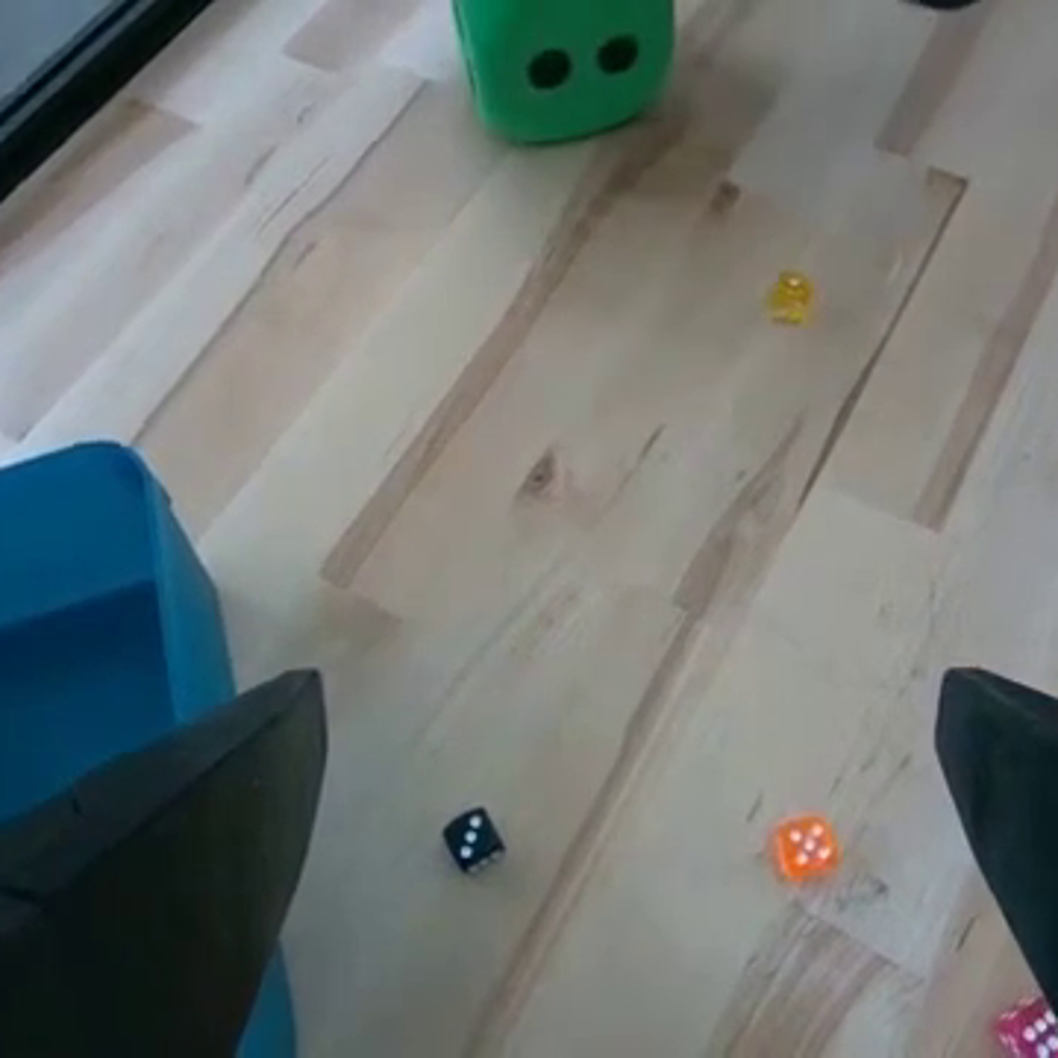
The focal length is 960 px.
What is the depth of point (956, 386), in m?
0.336
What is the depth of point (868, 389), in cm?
33.8
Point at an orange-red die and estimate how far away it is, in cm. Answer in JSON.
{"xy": [800, 847], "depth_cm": 26.7}
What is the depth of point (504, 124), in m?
0.391
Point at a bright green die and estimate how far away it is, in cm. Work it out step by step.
Pixel: (565, 57)
Edges: (468, 70), (668, 70)
Span in the image = 668 - 468 = 200 px
Real span ≈ 8.1 cm
Distance = focal length × real span / span in the image = 960 × 8.1 / 200 = 38.9 cm
